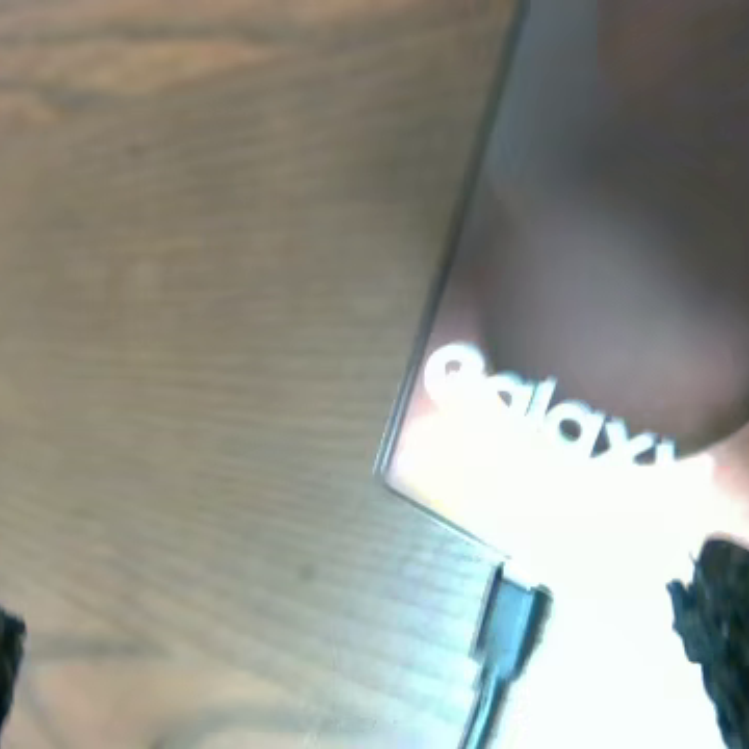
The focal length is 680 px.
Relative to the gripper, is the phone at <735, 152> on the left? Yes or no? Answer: no
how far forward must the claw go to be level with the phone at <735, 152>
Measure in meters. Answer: 0.047 meters
